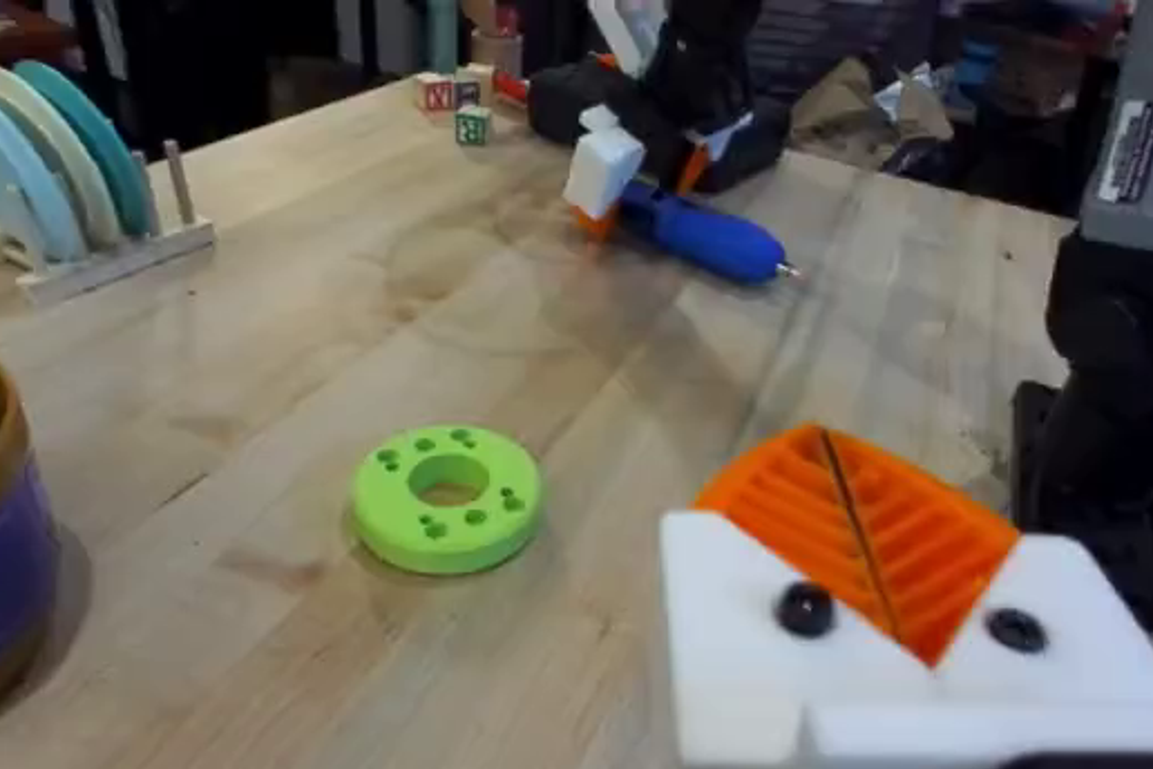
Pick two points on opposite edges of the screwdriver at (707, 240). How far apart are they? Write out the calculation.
Physical size ≈ 4.2 cm
Edges: (697, 262), (722, 212)
Size in pixels = √((722 - 697)² + (262 - 212)²) = 56 px
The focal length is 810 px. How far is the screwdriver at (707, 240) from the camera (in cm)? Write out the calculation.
Depth = focal length · physical size / size in pixels = 810 · 4.2 / 56 = 60.8 cm
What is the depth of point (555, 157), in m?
0.816
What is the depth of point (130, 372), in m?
0.453
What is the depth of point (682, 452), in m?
0.458
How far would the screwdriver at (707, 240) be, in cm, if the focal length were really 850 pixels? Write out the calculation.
Depth = focal length · physical size / size in pixels = 850 · 4.2 / 56 = 63.8 cm
